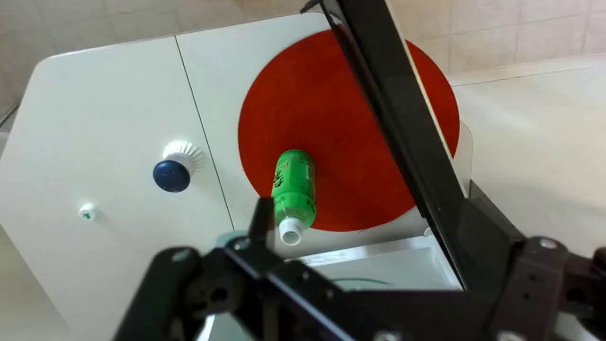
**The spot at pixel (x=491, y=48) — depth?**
Around 1369 millimetres

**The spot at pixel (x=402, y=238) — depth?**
Around 689 millimetres

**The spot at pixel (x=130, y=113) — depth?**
Around 577 millimetres

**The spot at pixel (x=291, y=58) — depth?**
Around 534 millimetres

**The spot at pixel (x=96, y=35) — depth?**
Around 1240 millimetres

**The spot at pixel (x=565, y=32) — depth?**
Around 1345 millimetres

